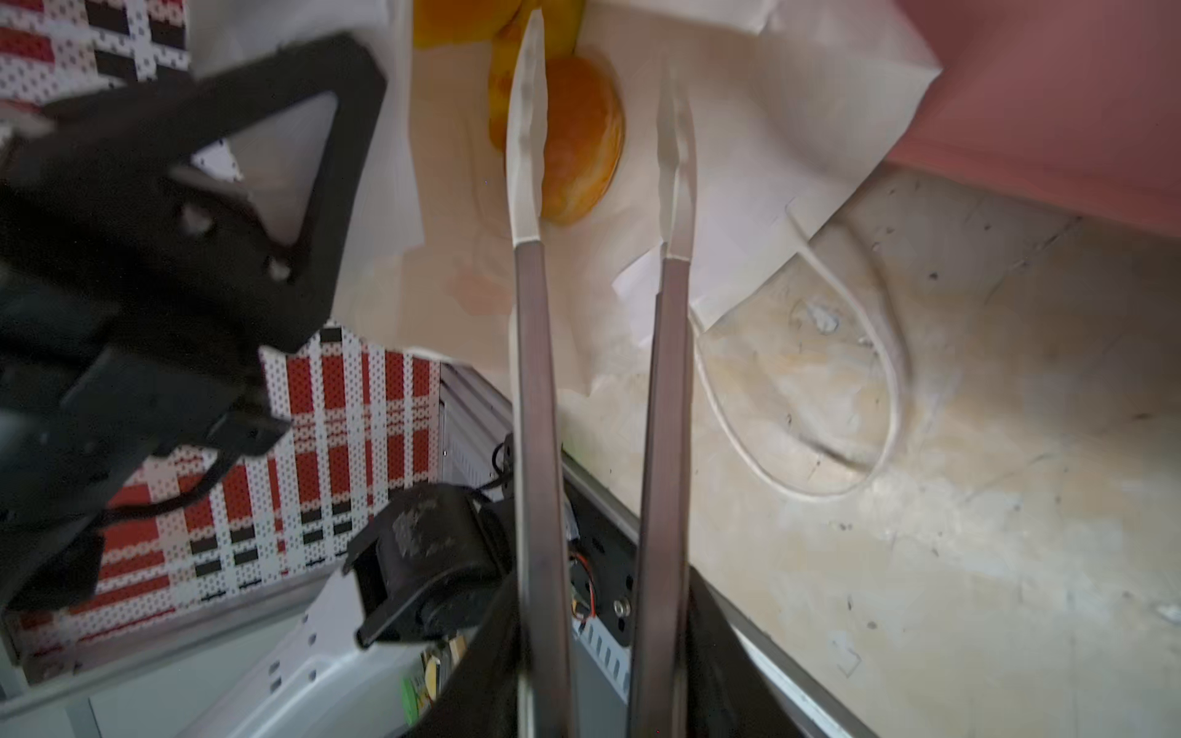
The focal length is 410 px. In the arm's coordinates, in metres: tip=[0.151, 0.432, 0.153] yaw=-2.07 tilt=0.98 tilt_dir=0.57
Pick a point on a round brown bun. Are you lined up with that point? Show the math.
Round brown bun: pixel (580, 152)
Going straight down, the gripper lands at: (848, 471)
Error right in the picture ≈ -0.131 m
Error up in the picture ≈ 0.156 m
Picture right, in the arm's axes = (cos(yaw), sin(yaw)) = (cos(-2.07), sin(-2.07)) = (-0.479, -0.878)
Picture up, in the arm's axes = (-sin(yaw), cos(yaw)) = (0.878, -0.479)
Move = error right × picture right + error up × picture up = -0.131 × (-0.479, -0.878) + 0.156 × (0.878, -0.479) = (0.200, 0.040) m
New position = tip + move = (0.151, 0.432) + (0.200, 0.040) = (0.351, 0.472) m
Length of the move = √(0.200² + 0.040²) = 0.204 m
Lined up (within 0.02 m)? 0.204 ≥ 0.02, so no
